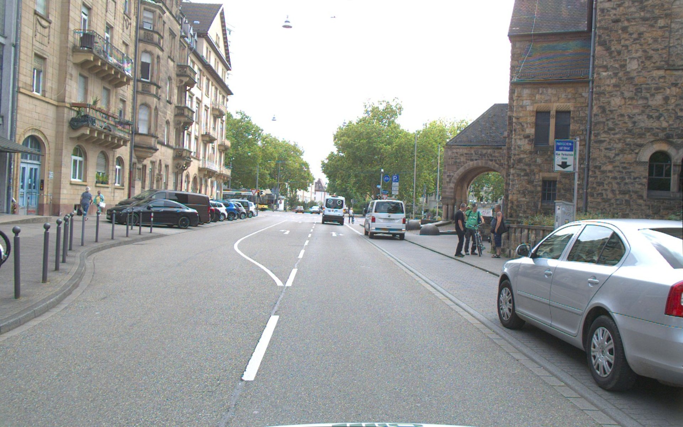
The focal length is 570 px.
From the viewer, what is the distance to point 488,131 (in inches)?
1915

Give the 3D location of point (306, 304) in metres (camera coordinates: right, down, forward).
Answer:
(-0.64, 1.40, 8.96)

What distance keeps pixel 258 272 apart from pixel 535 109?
53.9 ft

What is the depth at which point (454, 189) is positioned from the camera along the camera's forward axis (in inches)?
1931

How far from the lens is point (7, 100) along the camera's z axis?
81.1 ft

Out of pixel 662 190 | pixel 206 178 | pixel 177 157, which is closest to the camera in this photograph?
pixel 662 190

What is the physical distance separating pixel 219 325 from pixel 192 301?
1.90 metres

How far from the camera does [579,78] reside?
78.1ft

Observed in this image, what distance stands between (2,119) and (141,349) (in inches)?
916

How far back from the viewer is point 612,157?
2135cm

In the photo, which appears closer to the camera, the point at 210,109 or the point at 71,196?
the point at 71,196

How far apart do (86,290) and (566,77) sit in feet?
69.1

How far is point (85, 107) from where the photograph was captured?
29638mm

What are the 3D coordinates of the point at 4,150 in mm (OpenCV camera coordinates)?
(-13193, -2197, 22140)

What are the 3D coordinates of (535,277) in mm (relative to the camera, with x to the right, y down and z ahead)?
(2191, 746, 6673)

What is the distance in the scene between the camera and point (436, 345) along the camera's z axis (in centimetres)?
652

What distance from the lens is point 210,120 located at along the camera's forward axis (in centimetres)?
6775

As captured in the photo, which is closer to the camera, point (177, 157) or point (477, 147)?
point (477, 147)

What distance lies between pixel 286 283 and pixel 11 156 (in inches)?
773

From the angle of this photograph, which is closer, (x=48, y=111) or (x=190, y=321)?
(x=190, y=321)

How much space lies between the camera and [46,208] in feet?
93.3

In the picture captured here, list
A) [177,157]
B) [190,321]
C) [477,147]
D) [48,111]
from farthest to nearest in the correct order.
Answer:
[177,157], [477,147], [48,111], [190,321]

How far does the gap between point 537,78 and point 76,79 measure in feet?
75.8
